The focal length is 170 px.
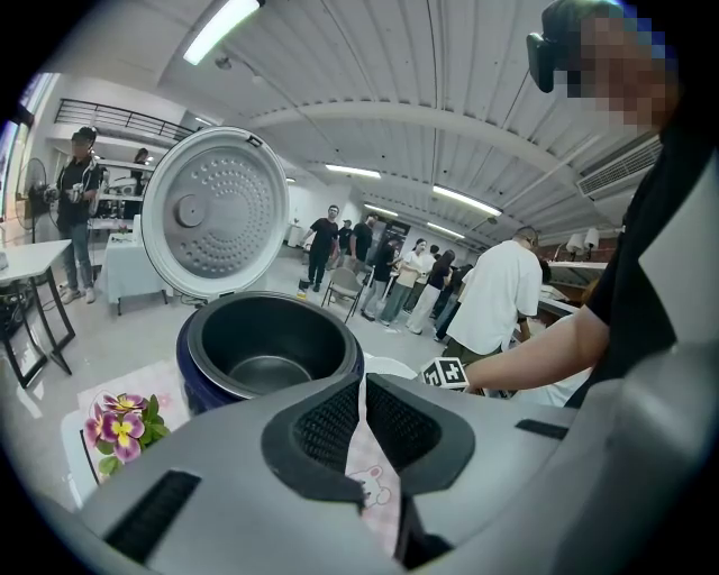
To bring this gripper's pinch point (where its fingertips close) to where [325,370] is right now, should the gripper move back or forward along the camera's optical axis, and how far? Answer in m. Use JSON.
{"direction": "forward", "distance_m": 0.209}

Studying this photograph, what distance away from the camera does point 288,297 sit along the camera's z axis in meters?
0.337

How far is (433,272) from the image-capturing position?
2708 mm

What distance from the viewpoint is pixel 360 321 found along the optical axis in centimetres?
272.5

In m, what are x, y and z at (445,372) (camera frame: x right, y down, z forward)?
(0.165, 0.155, 0.285)

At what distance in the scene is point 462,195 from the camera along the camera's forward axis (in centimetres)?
235.7

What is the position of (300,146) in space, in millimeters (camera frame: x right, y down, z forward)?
(-1264, -3173, 2982)

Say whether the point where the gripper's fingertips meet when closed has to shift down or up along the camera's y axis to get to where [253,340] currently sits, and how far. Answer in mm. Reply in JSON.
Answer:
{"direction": "down", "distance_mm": 46}

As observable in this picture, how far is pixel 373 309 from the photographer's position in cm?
309.5

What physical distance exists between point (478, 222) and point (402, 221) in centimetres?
202.7

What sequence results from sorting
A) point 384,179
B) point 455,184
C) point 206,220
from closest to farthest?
point 206,220, point 455,184, point 384,179

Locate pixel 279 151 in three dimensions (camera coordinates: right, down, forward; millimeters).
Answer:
(-1831, -3250, 3095)

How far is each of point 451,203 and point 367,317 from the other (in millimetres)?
3169

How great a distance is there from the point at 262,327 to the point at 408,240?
4.835 meters

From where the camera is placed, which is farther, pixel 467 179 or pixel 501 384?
pixel 467 179

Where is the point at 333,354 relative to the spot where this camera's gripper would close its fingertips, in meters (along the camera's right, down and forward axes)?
(-0.055, 0.067, 0.198)

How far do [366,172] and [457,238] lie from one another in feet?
10.599

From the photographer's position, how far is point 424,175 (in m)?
2.878

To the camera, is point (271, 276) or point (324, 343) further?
point (271, 276)

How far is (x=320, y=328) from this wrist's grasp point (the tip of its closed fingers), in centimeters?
24.0

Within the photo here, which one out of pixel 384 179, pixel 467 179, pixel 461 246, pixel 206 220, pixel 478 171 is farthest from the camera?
pixel 461 246

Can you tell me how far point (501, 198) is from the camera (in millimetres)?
2295

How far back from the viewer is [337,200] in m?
4.256

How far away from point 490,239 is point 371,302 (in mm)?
4087

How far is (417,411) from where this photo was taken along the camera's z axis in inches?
2.42

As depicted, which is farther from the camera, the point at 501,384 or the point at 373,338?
the point at 373,338

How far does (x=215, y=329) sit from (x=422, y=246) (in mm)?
2877
